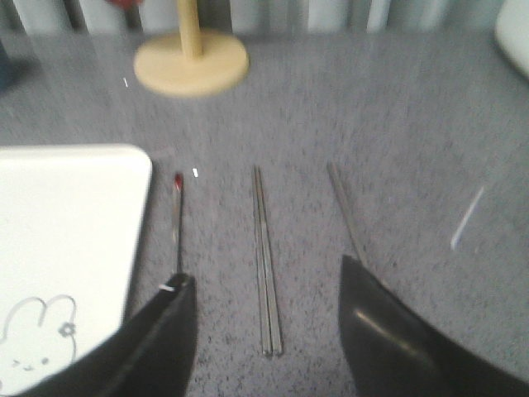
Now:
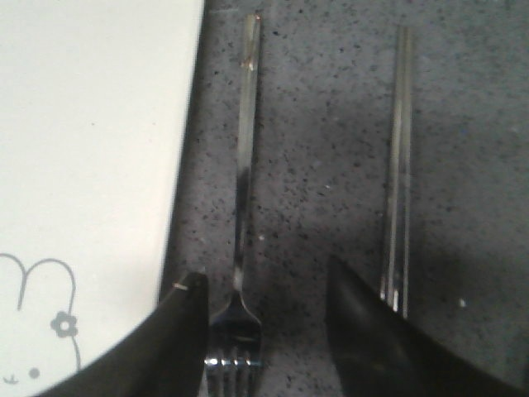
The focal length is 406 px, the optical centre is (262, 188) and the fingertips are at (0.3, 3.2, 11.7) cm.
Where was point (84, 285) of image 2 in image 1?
[80, 306]
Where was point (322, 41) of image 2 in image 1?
[214, 179]
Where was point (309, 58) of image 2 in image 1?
[209, 186]
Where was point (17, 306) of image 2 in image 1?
[37, 323]
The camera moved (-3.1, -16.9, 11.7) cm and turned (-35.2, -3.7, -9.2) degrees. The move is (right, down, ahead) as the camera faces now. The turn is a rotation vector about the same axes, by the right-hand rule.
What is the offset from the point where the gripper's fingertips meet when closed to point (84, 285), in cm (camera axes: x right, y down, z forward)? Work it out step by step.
Match in image 1: (80, 306)
Lens distortion: small
Corrected for the turn = (80, 306) rotated by (35.2, 3.7, 9.2) degrees = (109, 20)
Shift in y = 20 - 285 = -265 px
Pixels from centre = 20 - 188 = -168 px
Depth = (focal length * move down - pixels from centre * move ahead) / shift = (406 * (-16.9) - (-168) * 11.7) / (-265) = (-6861.4 - (-1965.6)) / (-265) = -4895.8 / (-265) = 18.5 cm
Right of the camera = (x - centre x) * depth / focal length = (84 - 262) * 18.5 / 406 = -8.1 cm
Down from the camera = (y - centre y) * depth / focal length = (285 - 188) * 18.5 / 406 = 4.4 cm
From the fingertips = (right, down, depth) - fingertips = (-8.1, 4.4, 18.5) - (0.3, 3.2, 11.7) = (-8.4, 1.2, 6.8) cm
Between the fingers? no
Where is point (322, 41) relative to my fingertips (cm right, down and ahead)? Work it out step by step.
Match in image 1: (214, 179)
Lens distortion: small
Corrected for the turn = (214, 179) rotated by (35.2, 3.7, 9.2) degrees = (259, -118)
Shift in y = -118 - 41 = -159 px
Pixels from centre = -118 - 188 = -306 px
Depth = (focal length * move down - pixels from centre * move ahead) / shift = (406 * (-16.9) - (-306) * 11.7) / (-159) = (-6861.4 - (-3580.2)) / (-159) = -3281.2 / (-159) = 20.6 cm
Right of the camera = (x - centre x) * depth / focal length = (322 - 262) * 20.6 / 406 = 3.0 cm
Down from the camera = (y - centre y) * depth / focal length = (41 - 188) * 20.6 / 406 = -7.5 cm
From the fingertips = (right, down, depth) - fingertips = (3.0, -7.5, 20.6) - (0.3, 3.2, 11.7) = (2.7, -10.7, 8.9) cm
Between the fingers? no
